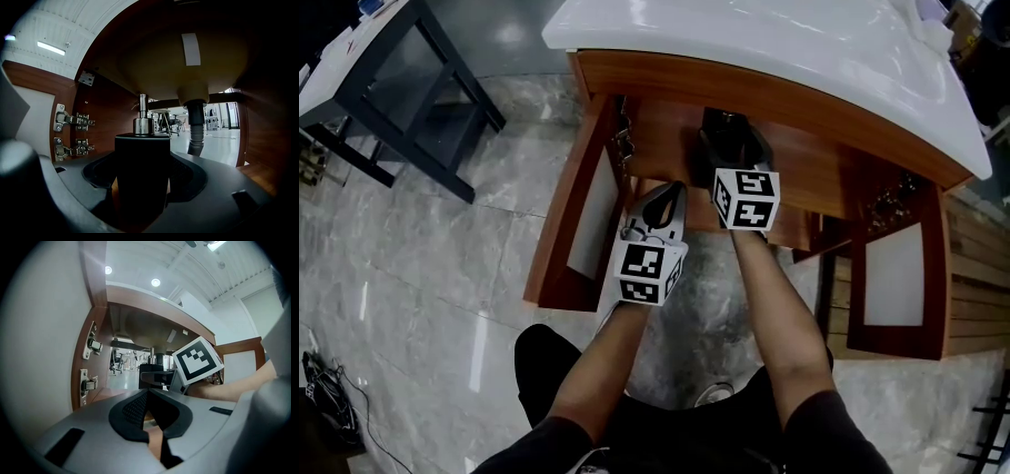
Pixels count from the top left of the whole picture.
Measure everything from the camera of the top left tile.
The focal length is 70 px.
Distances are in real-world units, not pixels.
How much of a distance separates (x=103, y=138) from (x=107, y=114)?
0.282 feet

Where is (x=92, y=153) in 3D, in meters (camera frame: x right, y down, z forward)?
(-0.161, 0.114, 0.170)

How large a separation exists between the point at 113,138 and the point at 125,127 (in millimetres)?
77

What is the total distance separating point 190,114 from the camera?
0.138 metres

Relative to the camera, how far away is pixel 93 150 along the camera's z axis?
0.174m

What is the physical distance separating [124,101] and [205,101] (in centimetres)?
30.4

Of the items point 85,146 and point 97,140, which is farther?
point 97,140

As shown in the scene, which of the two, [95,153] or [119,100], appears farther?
[119,100]

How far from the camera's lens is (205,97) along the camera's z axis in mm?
115

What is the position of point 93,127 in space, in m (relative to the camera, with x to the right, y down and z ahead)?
(-0.159, 0.033, 0.186)

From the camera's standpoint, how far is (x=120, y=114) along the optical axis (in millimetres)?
292

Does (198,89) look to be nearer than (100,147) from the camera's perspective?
Yes

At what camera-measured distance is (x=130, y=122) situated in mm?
352

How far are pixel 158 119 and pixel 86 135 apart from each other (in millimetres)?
1917

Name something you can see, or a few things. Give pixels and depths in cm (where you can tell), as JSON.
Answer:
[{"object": "grey drain pipe", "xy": [196, 132], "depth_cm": 12.8}, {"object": "black soap dispenser", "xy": [142, 160]}]

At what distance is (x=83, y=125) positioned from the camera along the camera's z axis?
15.8 centimetres

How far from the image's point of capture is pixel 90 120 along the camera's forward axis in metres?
0.179

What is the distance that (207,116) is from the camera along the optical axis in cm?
370.3
